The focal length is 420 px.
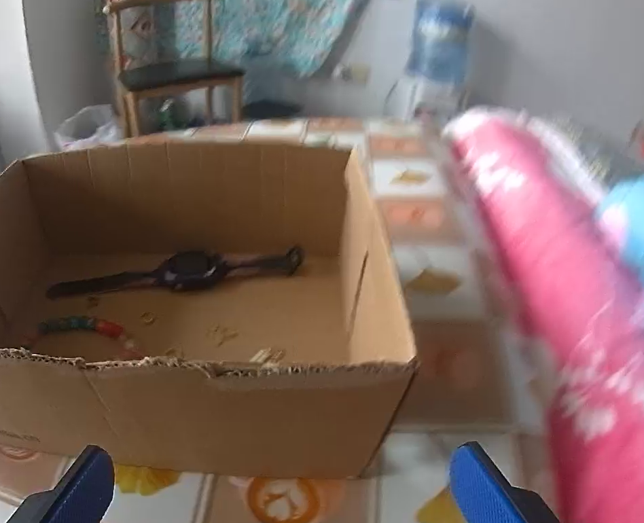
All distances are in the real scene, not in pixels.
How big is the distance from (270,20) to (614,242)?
162.6 cm

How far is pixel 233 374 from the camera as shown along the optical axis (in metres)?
0.144

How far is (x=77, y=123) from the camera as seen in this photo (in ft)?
4.462

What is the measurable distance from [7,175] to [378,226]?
304 mm

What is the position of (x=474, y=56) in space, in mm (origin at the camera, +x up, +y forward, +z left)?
(933, 1614, -686)

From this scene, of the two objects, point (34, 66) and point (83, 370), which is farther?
point (34, 66)

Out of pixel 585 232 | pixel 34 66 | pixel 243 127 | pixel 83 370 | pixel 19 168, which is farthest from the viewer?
pixel 34 66

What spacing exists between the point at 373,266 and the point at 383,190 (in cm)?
26.2

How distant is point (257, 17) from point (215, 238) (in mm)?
1573

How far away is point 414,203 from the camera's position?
0.449m

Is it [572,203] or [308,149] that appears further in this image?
[572,203]

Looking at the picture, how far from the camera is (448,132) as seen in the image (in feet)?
2.315

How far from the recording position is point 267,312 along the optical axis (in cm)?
31.8

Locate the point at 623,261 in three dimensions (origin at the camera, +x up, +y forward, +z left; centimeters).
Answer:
(1.5, 36.4, -32.5)

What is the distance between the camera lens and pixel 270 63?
1.635 meters

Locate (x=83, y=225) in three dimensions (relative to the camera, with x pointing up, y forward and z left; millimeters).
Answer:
(41, 340, 218)

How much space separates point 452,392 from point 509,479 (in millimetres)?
71

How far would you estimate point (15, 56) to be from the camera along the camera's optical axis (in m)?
1.065

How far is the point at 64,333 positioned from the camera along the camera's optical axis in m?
0.280

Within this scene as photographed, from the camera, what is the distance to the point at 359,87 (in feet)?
5.678

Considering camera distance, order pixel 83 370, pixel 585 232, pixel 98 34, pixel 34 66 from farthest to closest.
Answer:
pixel 98 34, pixel 34 66, pixel 585 232, pixel 83 370

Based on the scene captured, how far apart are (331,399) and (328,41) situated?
1.734 m
